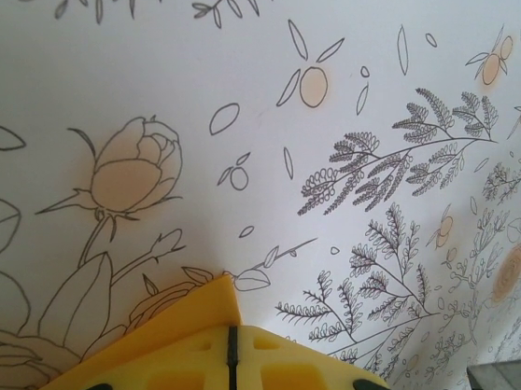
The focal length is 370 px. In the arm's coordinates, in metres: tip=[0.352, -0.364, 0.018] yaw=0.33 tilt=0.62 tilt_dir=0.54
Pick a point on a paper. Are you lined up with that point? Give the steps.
Paper: pixel (133, 143)
Where the gripper would land if lowered straight down: (229, 339)
Gap right in the picture ≈ -0.021 m
Gap up in the picture ≈ 0.054 m
Picture right, in the arm's axes = (cos(yaw), sin(yaw)) = (cos(0.33), sin(0.33)) = (0.946, 0.324)
Picture up, in the arm's axes = (-sin(yaw), cos(yaw)) = (-0.324, 0.946)
Move = gap right · picture right + gap up · picture up = -0.021 · (0.946, 0.324) + 0.054 · (-0.324, 0.946) = (-0.037, 0.044) m
Target = tip + move = (0.352, -0.364) + (-0.037, 0.044) = (0.315, -0.320) m
Length of the move = √((-0.037)² + 0.044²) = 0.057 m
Lined up (within 0.02 m)? 0.057 ≥ 0.02, so no
